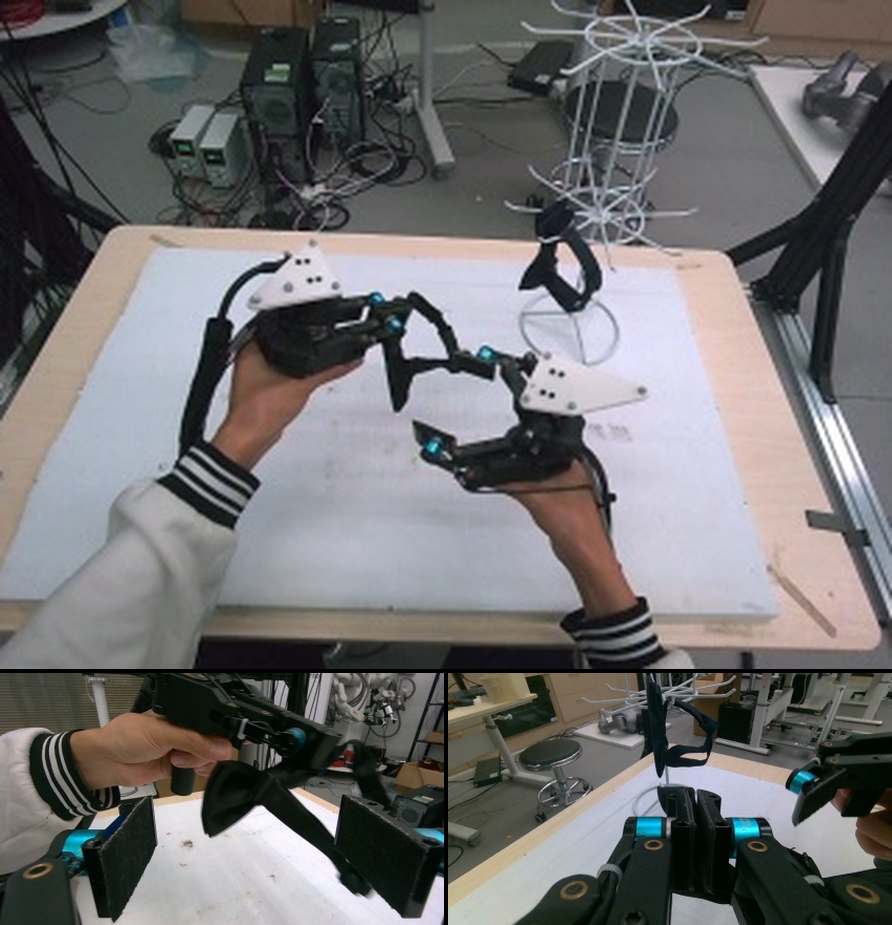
How much depth separates the point at (357, 693) from the point at (375, 728), in feet? About 1.6 ft.
Check whether the distance from the camera to the point at (290, 802) is below 0.2 ft. No.
Estimate the distance from the camera to the point at (26, 815). Answer in feet. The camera is 0.6 ft from the point at (26, 815).
What distance is the point at (365, 704) from the camera at, in feet? 8.5 ft.
Depth of the point at (361, 707) from the viewer, in feet? It's roughly 8.4 ft from the lens.
What is the distance between the camera and the point at (338, 689), in feet? Looks like 7.8 ft.
